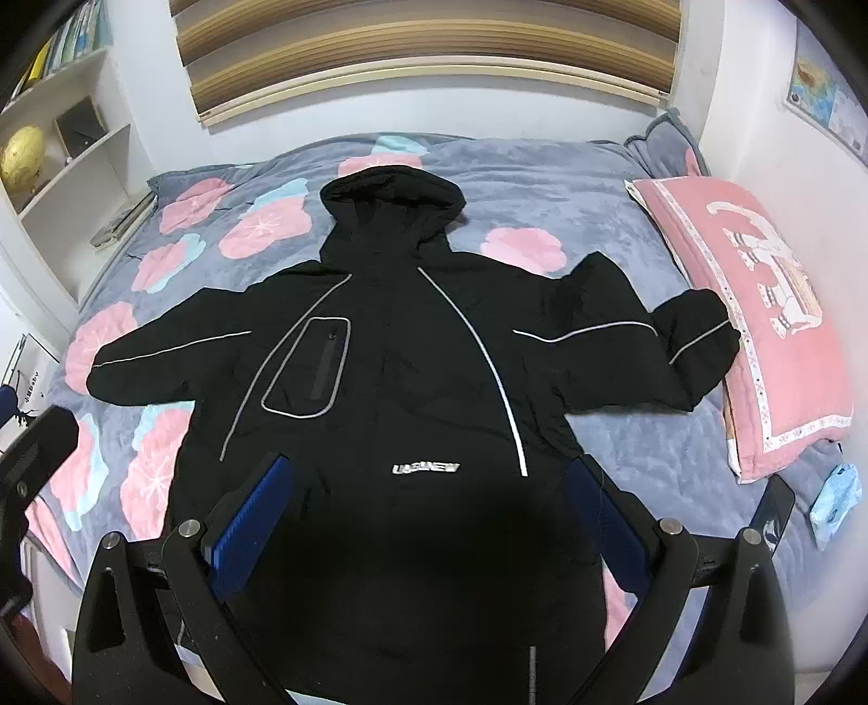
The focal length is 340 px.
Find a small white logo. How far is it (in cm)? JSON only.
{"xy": [426, 467], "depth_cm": 36.7}
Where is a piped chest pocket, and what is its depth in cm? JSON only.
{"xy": [310, 375], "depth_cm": 44.4}
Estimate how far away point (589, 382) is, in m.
0.376
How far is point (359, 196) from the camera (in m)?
0.616
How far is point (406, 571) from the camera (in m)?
0.298
